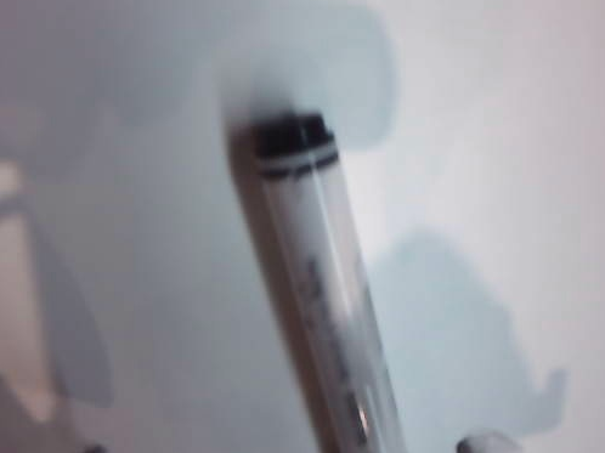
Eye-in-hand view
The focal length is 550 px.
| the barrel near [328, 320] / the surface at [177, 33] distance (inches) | 2.4 |
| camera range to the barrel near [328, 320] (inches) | 4.5 |
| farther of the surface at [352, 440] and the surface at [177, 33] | surface at [352, 440] |
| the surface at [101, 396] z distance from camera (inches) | 4.5 |
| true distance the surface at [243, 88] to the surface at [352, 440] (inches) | 3.2 |
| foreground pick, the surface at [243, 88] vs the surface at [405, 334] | surface at [243, 88] |
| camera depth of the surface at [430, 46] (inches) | 4.5 |
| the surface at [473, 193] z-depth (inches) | 5.0 |
